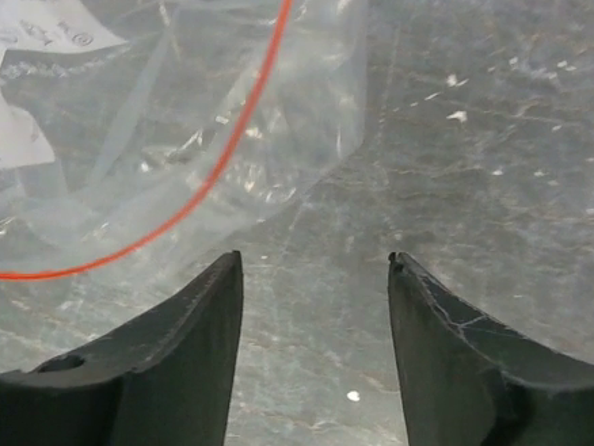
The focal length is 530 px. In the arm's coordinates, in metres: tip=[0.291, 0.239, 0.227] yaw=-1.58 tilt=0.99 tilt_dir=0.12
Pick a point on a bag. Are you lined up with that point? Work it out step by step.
Bag: at (159, 103)
Spot straight below the gripper: (374, 252)
Error right in the image ≈ -0.160 m
Error up in the image ≈ 0.111 m
Image right, in the arm's axes = (cos(yaw), sin(yaw)) = (cos(-1.58), sin(-1.58)) = (-0.009, -1.000)
Image up, in the arm's axes = (-sin(yaw), cos(yaw)) = (1.000, -0.009)
Move = error right × image right + error up × image up = -0.160 × (-0.009, -1.000) + 0.111 × (1.000, -0.009) = (0.112, 0.159) m
New position = tip + move = (0.291, 0.239) + (0.112, 0.159) = (0.403, 0.398) m
Length of the move = √(0.112² + 0.159²) = 0.194 m
Lined up (within 0.02 m)? 0.194 ≥ 0.02, so no
